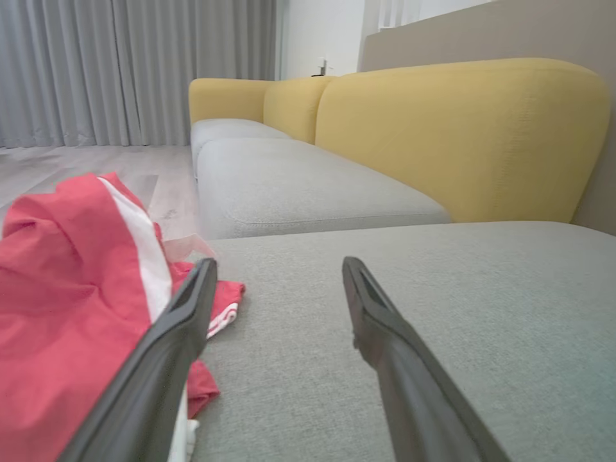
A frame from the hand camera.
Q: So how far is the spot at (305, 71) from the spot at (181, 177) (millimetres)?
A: They're about 1356 mm apart.
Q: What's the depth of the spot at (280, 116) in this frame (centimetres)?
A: It's about 220.1 cm away.
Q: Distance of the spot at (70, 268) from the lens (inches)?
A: It's 7.6 in away.
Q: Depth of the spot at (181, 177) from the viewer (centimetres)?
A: The camera is 215.0 cm from the spot at (181, 177).
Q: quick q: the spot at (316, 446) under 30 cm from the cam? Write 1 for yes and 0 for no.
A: 1
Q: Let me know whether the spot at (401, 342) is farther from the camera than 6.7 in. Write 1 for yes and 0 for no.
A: 0
